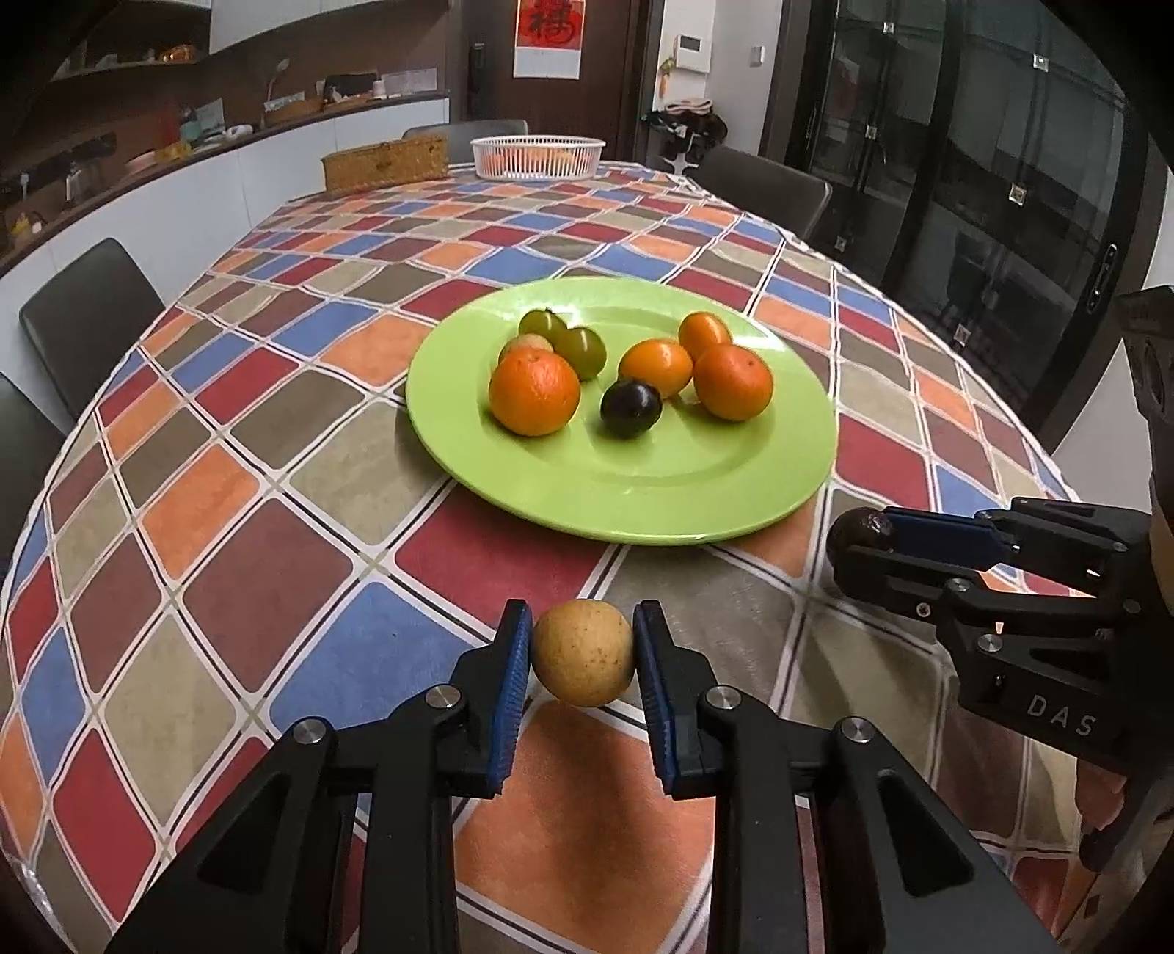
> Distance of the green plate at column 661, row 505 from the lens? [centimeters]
17
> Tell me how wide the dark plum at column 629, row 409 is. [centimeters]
3
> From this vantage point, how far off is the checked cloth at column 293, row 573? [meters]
0.15
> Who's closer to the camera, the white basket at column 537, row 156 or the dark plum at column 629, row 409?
dark plum
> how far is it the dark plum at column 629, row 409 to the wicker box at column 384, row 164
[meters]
0.85
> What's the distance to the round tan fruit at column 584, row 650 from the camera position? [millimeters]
102
